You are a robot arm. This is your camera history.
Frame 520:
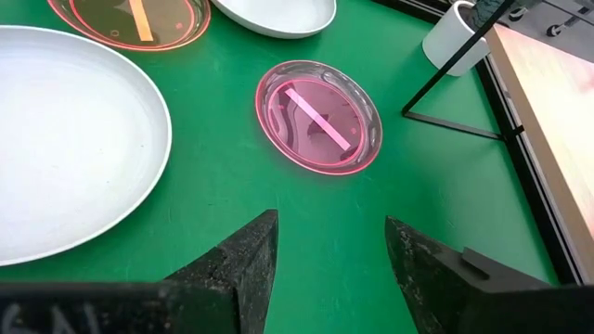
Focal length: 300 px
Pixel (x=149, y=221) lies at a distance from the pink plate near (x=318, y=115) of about 208mm.
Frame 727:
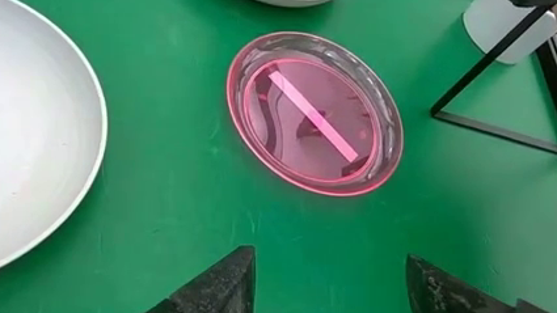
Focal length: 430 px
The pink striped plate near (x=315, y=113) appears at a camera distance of 353mm.
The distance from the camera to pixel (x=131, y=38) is 323mm.
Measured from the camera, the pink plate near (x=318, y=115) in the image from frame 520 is 351mm away.
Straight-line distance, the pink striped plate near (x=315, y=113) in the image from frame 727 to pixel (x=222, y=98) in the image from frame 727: 78mm.
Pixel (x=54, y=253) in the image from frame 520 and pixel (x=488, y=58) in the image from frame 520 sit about 647mm from each other.
